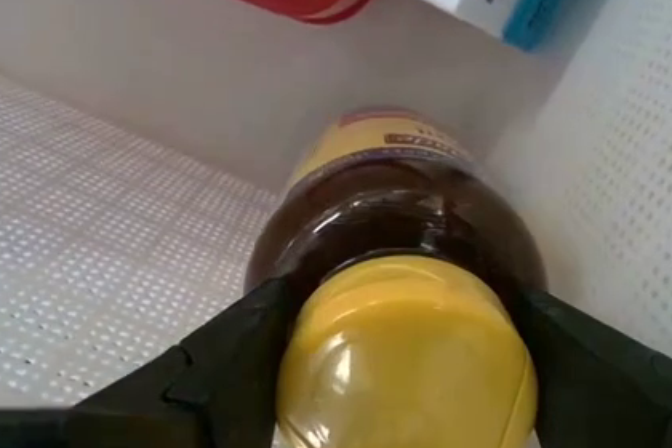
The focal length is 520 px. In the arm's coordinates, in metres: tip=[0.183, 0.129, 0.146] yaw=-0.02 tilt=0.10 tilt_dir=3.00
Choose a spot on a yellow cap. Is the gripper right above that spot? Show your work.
Yellow cap: at (396, 274)
Spot straight below the gripper: (408, 310)
Error right in the picture ≈ -0.001 m
Error up in the picture ≈ 0.018 m
Picture right, in the arm's axes = (cos(yaw), sin(yaw)) = (cos(-0.02), sin(-0.02)) = (1.000, -0.020)
Picture up, in the arm's axes = (-sin(yaw), cos(yaw)) = (0.020, 1.000)
Move = error right * picture right + error up * picture up = -0.001 * (1.000, -0.020) + 0.018 * (0.020, 1.000) = (-0.001, 0.018) m
Goal = tip + move = (0.183, 0.129) + (-0.001, 0.018) = (0.182, 0.147) m
Distance to move = sqrt((-0.001)^2 + 0.018^2) = 0.018 m
Lined up (within 0.02 m)? 0.018 < 0.02, so yes
